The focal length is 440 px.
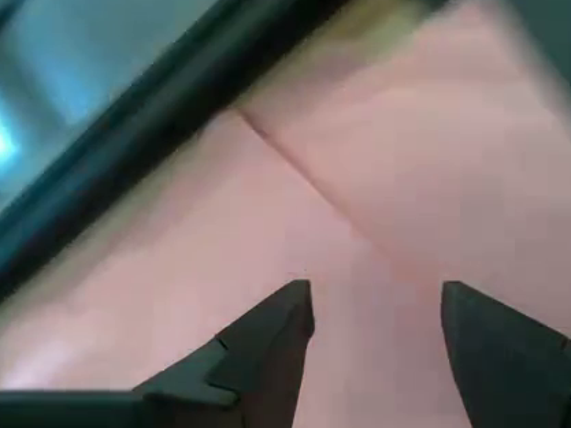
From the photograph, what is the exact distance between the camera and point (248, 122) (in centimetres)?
15.2

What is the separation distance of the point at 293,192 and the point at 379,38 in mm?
53

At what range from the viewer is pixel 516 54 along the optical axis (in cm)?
11.3

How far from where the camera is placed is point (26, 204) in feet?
0.59

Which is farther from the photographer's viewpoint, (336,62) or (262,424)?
(336,62)

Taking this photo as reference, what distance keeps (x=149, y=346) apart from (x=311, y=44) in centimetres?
11.8

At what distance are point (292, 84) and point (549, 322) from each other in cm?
10.3

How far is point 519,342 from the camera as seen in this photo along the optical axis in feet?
0.22

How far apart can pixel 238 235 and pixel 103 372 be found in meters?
0.08

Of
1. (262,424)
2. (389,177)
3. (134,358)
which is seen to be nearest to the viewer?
(262,424)

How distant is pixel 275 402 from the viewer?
0.07 metres

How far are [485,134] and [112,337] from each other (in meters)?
0.15

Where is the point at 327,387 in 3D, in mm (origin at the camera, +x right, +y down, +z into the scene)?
(13, 51, 129)

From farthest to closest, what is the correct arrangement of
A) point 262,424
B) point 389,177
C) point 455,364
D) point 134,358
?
1. point 134,358
2. point 389,177
3. point 455,364
4. point 262,424

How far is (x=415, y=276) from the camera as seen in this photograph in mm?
120

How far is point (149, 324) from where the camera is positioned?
0.16 meters

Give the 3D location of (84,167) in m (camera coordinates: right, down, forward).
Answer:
(-0.073, -0.017, 0.170)

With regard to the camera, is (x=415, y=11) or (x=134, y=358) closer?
(x=415, y=11)

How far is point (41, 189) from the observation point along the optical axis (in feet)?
0.58

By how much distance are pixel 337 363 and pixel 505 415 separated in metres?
0.06

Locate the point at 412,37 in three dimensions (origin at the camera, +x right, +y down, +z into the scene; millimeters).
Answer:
(37, -52, 128)

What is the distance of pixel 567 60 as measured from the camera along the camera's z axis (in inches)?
4.23
